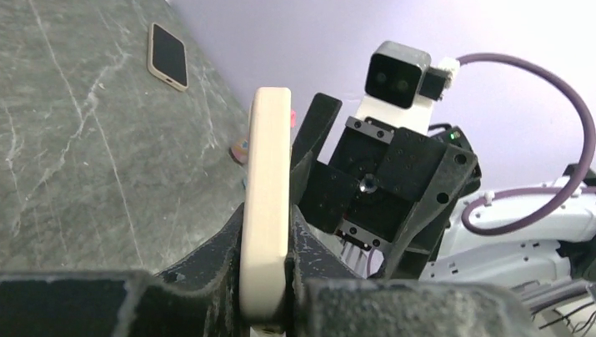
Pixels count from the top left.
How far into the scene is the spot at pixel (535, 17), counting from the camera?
0.651 m.
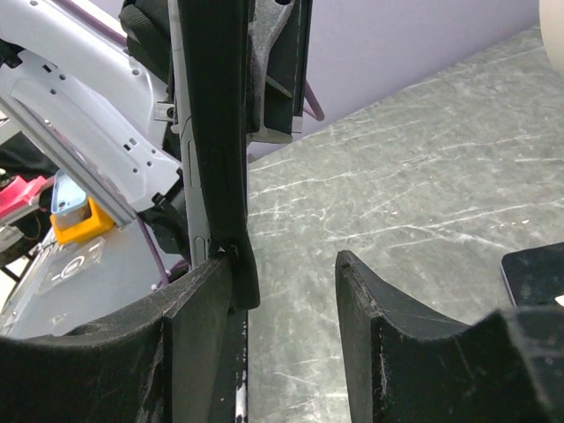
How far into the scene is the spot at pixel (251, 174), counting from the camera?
0.738 m.
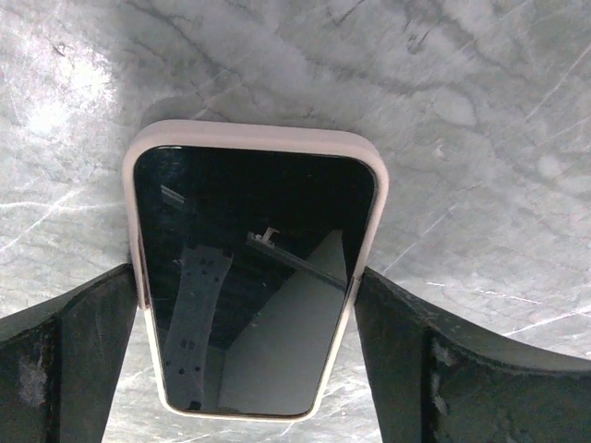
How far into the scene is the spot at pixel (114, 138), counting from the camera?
0.113 m.
